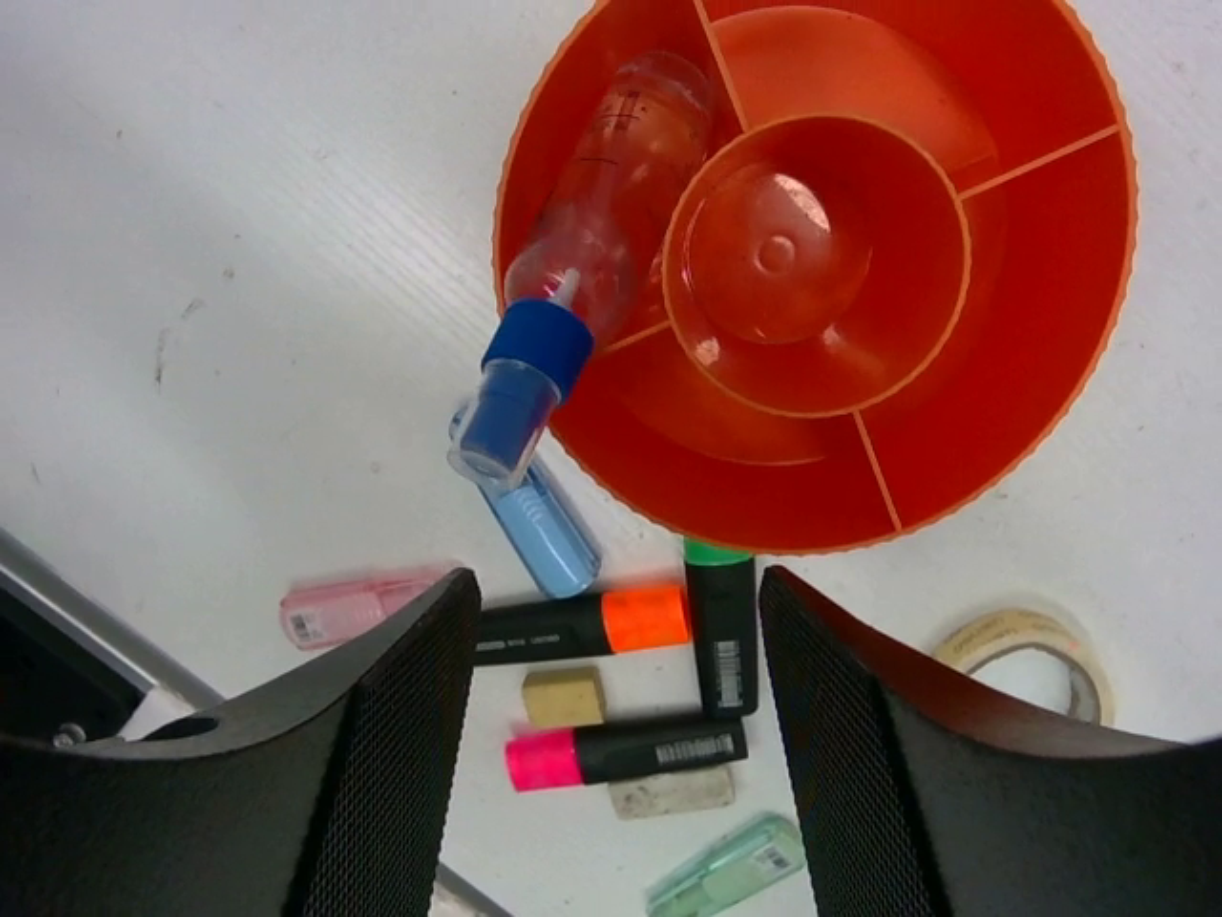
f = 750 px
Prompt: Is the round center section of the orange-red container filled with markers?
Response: No, it's empty.

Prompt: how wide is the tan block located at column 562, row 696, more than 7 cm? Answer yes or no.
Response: no

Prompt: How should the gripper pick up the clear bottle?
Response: Grip it gently around its body and lift it up clear of the container's dividers.

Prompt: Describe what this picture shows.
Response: Seen between two dark gripper fingers, a pale surface holds a round orange-red divided container with a clear blue-capped bottle in it, along with several highlighters, small blocks and a roll of tape.

